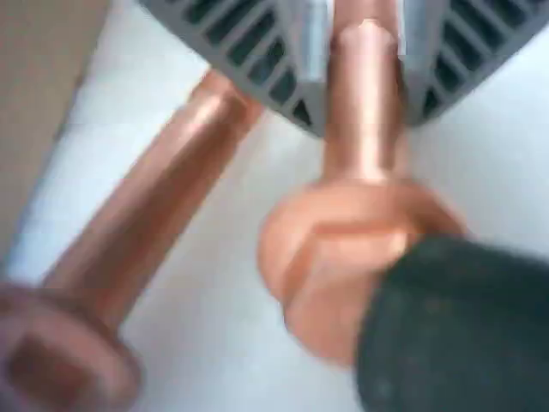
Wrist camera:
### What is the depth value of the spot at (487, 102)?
115 millimeters

